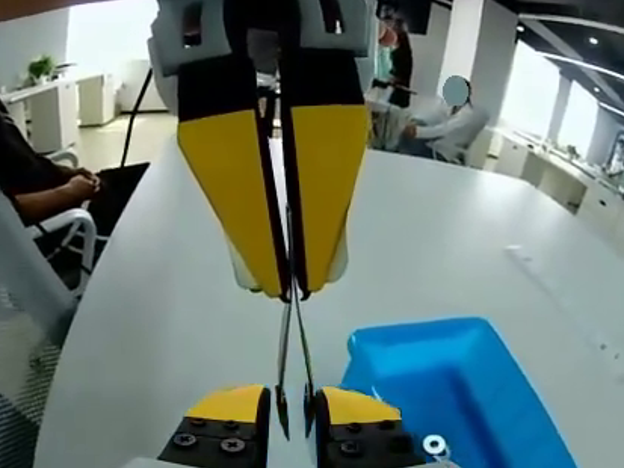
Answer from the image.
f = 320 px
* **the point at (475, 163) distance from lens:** 365 cm.
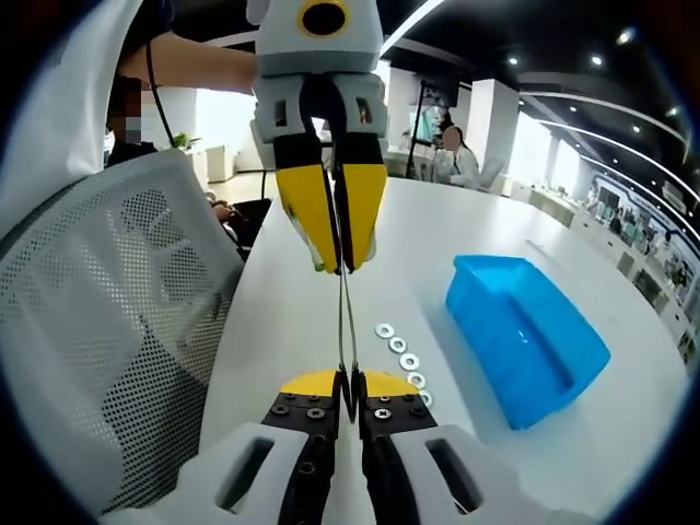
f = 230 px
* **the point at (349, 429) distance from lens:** 12 cm.
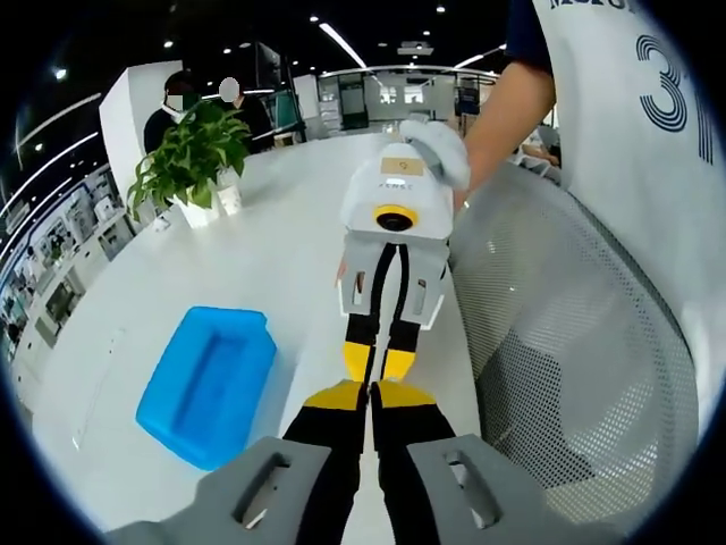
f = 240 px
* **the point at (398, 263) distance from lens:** 35 cm.
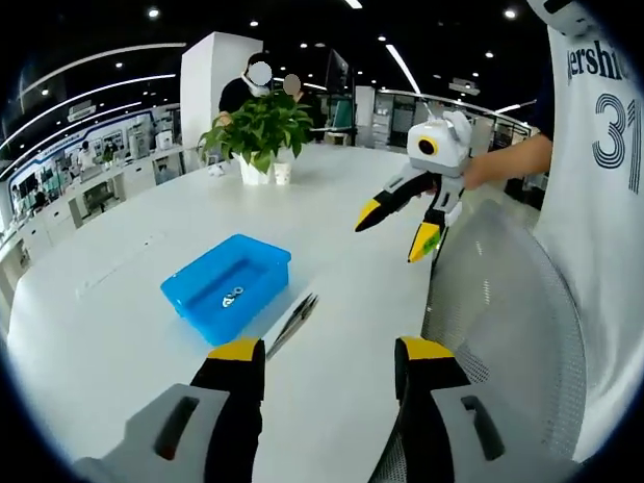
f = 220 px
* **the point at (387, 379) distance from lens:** 20 cm.
